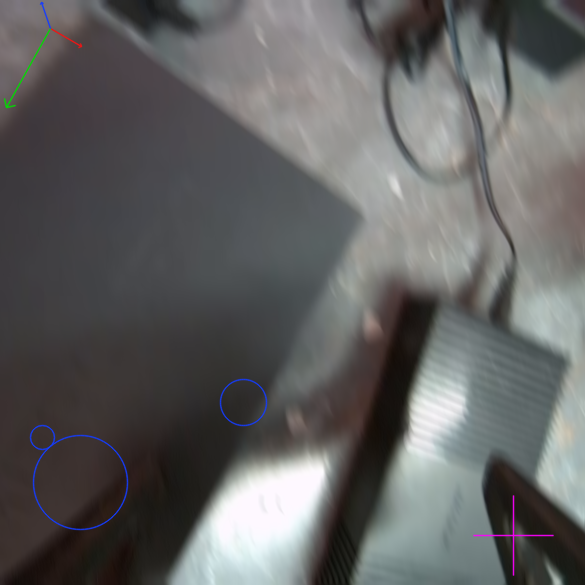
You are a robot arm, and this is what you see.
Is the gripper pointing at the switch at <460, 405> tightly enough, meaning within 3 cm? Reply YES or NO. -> NO
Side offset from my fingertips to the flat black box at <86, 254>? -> 6.8 cm left
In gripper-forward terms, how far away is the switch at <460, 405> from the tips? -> Roughly 3.1 cm
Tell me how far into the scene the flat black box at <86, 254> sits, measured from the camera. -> Roughly 9.6 cm
